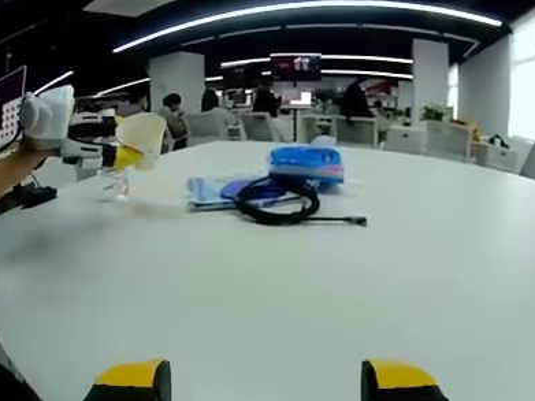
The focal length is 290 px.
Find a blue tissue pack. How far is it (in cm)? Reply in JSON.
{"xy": [308, 162], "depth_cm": 49.7}
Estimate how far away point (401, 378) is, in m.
0.085
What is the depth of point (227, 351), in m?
0.187
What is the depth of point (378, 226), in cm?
37.1
